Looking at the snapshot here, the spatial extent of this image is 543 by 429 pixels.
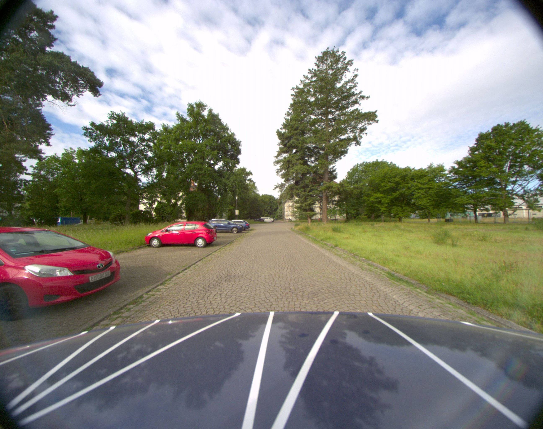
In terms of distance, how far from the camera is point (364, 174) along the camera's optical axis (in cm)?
5276

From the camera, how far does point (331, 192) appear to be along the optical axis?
29690 millimetres

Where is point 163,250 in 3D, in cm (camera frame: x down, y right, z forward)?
(188, -611, 1063)

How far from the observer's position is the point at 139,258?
28.0 ft

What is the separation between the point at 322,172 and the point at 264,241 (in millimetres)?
19625

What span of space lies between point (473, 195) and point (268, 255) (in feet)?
90.3

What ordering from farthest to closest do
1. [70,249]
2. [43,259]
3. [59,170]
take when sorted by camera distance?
[59,170]
[70,249]
[43,259]

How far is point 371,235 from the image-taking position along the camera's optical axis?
14718 mm

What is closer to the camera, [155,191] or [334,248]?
[334,248]

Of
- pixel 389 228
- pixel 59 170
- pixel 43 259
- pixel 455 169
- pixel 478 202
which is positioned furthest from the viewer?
pixel 59 170

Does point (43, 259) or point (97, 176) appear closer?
point (43, 259)

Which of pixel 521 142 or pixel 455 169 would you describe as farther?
pixel 455 169

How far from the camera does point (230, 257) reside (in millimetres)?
8388

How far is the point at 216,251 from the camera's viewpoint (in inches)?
399

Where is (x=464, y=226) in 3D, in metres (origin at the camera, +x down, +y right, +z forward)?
(1.11, 21.43, 21.23)

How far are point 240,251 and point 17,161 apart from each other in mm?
22540

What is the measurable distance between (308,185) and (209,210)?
124 ft

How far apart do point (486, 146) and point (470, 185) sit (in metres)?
4.72

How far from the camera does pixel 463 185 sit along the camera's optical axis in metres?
24.8

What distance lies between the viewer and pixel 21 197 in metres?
35.2

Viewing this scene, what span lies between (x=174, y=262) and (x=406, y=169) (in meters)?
40.9

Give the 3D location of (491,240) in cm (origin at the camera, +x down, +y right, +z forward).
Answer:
(141, 1290, 1121)

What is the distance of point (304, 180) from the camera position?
105ft
